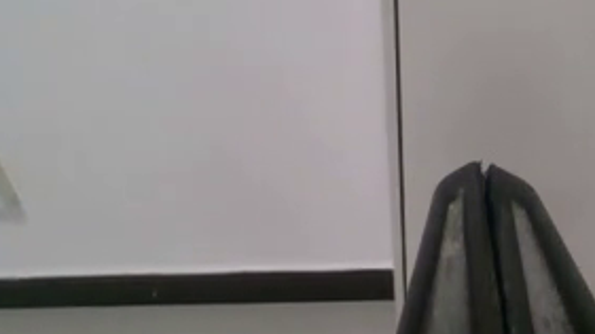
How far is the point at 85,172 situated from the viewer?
1.10 meters

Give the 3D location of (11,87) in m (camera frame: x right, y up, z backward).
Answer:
(-0.370, 0.102, -1.016)

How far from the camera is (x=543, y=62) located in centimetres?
56.5

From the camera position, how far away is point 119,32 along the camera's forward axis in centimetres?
94.5

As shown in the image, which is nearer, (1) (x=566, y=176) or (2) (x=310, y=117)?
(1) (x=566, y=176)

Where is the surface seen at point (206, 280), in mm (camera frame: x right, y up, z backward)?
(-149, -193, -1215)

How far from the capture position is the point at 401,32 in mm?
557

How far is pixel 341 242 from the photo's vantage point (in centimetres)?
114.7

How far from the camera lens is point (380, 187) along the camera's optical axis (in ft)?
3.38

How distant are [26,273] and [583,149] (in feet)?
3.21

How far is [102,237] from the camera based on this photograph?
1188mm

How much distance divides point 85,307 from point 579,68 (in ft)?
3.25

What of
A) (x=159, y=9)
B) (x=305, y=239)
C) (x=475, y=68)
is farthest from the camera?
(x=305, y=239)

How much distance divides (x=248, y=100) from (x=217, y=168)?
0.440ft

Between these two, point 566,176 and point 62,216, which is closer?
point 566,176

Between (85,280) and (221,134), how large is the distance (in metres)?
0.40

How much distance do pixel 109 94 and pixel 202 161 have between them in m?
0.15

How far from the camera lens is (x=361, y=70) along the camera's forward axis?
0.94m

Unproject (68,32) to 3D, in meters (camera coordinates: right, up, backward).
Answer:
(-0.279, 0.166, -0.954)

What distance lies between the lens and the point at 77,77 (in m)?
0.99

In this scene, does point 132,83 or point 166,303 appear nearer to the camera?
point 132,83

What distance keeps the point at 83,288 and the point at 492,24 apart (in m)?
0.93

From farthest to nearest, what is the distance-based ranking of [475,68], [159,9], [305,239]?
[305,239] > [159,9] > [475,68]
